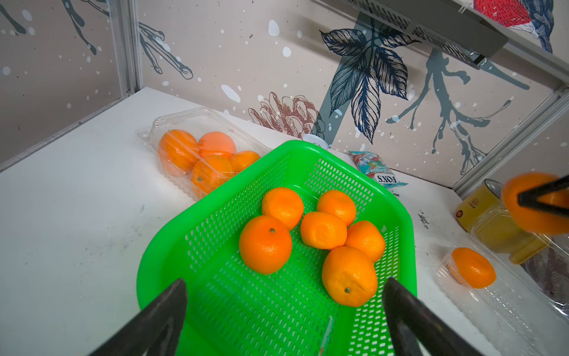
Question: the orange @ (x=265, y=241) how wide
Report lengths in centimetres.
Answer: 7.3 cm.

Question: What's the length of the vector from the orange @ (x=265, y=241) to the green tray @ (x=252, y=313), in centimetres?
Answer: 8.4 cm.

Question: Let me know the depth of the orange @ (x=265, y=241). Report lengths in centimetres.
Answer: 26.5 cm.

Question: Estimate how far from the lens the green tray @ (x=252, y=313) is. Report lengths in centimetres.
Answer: 25.4 cm.

